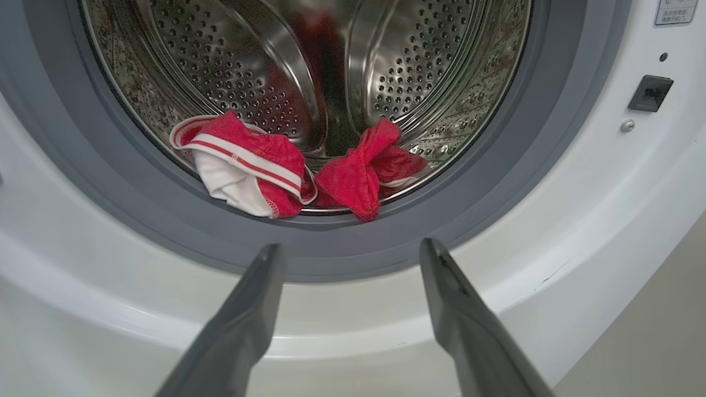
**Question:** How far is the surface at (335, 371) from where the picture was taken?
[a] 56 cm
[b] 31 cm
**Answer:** [b] 31 cm

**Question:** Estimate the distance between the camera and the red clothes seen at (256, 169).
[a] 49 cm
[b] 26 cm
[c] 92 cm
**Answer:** [b] 26 cm

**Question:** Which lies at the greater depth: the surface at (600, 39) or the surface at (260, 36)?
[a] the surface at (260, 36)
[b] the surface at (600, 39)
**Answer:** [a] the surface at (260, 36)

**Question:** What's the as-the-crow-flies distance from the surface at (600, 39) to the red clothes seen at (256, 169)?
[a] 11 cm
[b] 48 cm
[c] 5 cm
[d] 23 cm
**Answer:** [d] 23 cm

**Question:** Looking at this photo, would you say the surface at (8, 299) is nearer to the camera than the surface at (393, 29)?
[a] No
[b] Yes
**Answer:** [b] Yes

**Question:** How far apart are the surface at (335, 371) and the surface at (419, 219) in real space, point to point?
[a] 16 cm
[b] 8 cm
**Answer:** [a] 16 cm

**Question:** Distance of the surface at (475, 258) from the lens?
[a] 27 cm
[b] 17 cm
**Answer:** [a] 27 cm

